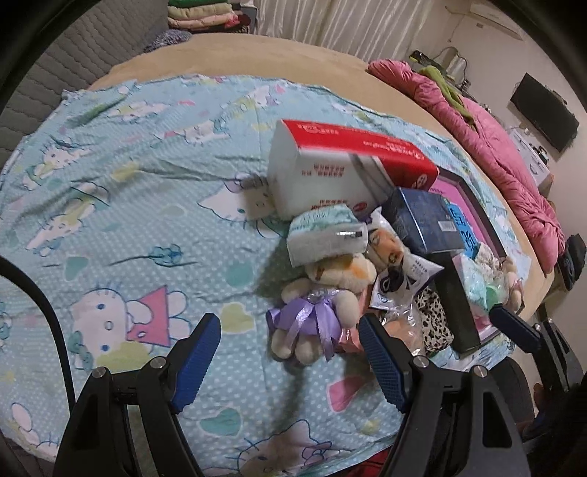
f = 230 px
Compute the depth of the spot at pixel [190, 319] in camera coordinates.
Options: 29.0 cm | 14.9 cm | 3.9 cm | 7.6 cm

14.9 cm

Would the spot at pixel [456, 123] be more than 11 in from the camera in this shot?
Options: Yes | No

Yes

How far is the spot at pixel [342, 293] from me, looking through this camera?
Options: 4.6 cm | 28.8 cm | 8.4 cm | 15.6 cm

15.6 cm

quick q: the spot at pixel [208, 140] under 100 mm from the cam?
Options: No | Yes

No

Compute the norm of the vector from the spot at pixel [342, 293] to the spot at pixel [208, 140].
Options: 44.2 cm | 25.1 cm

25.1 cm

